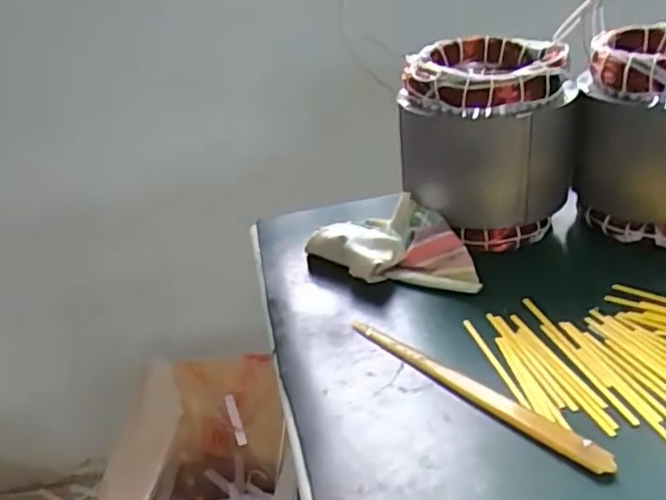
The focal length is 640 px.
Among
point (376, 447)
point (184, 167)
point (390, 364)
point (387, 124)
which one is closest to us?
point (376, 447)

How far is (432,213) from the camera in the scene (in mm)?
570

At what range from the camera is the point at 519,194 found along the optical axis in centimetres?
54.3

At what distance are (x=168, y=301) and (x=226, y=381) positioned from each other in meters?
0.17

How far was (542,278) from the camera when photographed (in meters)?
0.55

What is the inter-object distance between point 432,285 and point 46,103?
120.5 centimetres

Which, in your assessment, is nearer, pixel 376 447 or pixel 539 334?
pixel 376 447

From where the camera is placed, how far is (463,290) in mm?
523

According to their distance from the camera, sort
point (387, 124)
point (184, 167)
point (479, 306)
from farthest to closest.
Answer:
point (184, 167) → point (387, 124) → point (479, 306)

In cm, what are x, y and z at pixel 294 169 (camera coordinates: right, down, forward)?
(-9.4, -19.4, 153.5)

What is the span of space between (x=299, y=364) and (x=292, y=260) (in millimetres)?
148

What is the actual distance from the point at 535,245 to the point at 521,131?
12.3 cm

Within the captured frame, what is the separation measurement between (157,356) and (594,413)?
841mm

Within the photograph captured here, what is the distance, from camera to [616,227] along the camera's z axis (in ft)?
1.89

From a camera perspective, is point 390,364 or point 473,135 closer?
point 390,364

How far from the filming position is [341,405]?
0.43m

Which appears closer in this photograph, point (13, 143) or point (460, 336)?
point (460, 336)

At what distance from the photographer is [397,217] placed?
1.959 feet

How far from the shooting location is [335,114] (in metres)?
1.40

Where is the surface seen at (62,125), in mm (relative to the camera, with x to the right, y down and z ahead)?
(-630, -289, 1478)

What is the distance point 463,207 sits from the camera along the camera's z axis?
1.821ft

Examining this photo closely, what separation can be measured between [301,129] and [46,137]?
613mm

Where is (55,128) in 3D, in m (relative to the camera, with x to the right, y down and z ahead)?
(-0.651, -0.285, 1.491)
